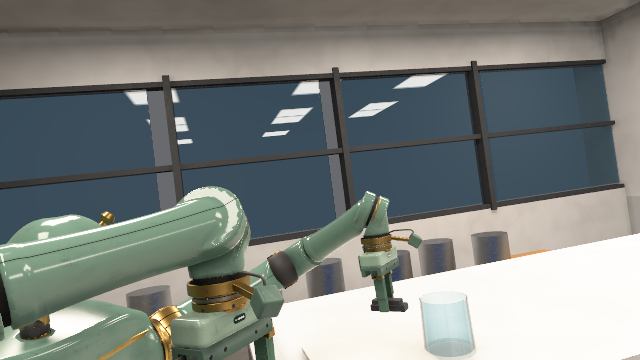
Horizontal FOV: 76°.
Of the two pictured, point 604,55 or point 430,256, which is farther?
point 604,55

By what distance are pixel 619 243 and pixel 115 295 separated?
4.00 meters

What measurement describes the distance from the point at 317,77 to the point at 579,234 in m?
3.95

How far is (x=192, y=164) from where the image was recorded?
4144mm

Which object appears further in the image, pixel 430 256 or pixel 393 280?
pixel 430 256

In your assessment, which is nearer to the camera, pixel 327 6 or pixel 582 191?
pixel 327 6

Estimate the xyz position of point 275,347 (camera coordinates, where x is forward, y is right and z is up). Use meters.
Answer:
(1.214, -0.132, -0.498)

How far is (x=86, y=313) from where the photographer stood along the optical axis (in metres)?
0.68

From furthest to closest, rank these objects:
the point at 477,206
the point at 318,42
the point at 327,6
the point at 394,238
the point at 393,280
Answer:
the point at 477,206 → the point at 318,42 → the point at 327,6 → the point at 393,280 → the point at 394,238

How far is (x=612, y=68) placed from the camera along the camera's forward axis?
5.52m

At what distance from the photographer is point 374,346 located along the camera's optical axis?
1144 mm

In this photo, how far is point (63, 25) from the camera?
3.80 metres

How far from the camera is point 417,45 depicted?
4876 mm

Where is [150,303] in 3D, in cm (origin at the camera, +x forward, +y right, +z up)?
(303.3, -125.9, -91.7)

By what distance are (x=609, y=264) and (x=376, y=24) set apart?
3.74 meters

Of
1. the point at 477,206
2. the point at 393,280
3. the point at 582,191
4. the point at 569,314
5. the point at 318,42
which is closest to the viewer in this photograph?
the point at 569,314

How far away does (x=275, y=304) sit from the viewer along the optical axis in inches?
15.47

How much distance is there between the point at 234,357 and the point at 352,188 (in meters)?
2.07

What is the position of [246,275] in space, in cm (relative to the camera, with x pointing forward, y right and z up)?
(45.3, -8.2, -10.6)

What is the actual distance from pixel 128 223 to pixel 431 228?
4.66 m

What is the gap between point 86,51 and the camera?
3.96 metres

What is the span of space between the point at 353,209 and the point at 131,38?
3.99 metres

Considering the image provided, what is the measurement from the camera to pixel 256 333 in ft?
1.54
